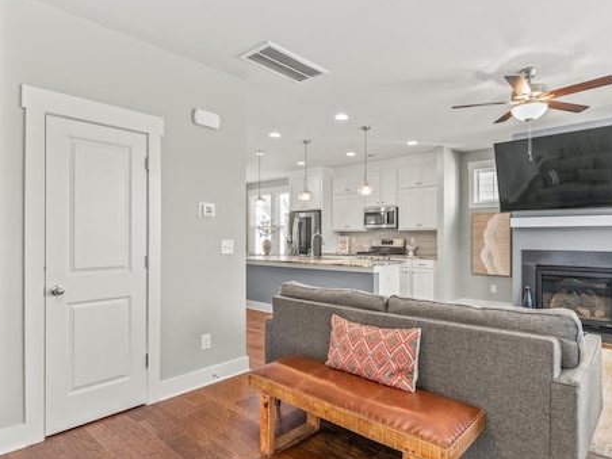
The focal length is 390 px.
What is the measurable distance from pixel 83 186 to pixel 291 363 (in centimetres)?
181

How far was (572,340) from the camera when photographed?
5.51ft

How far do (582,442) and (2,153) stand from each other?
3394 mm

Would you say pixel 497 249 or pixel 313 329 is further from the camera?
pixel 497 249

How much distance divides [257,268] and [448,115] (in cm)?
380

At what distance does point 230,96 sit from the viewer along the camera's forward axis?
3632 millimetres

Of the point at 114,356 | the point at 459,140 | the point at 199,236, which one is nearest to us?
the point at 114,356

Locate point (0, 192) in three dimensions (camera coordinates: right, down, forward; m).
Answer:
(-1.76, -0.21, 2.47)

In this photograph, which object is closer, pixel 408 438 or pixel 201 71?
pixel 408 438

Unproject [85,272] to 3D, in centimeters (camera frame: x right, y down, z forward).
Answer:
(-145, 30, 276)

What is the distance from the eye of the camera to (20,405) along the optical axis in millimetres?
2480

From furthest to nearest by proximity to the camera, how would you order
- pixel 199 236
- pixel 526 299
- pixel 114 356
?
pixel 526 299 → pixel 199 236 → pixel 114 356

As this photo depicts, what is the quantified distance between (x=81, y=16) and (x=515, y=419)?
3512mm

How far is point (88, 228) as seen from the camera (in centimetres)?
278

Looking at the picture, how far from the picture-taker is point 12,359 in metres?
2.47

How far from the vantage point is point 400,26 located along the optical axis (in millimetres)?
2672

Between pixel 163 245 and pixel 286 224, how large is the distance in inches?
240

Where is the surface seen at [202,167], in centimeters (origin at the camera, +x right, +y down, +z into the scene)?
(-85, -52, 341)

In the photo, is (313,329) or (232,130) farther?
(232,130)

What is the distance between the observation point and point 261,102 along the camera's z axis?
433cm

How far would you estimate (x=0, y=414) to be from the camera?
2.41 metres

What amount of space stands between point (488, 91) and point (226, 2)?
104 inches

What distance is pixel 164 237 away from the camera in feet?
10.4
